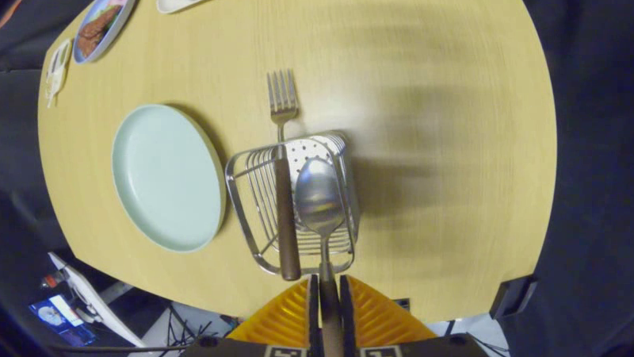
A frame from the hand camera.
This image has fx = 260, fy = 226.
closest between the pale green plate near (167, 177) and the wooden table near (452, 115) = The wooden table
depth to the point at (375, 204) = 0.248 m
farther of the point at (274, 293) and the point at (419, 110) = The point at (274, 293)
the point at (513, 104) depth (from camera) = 0.193 m
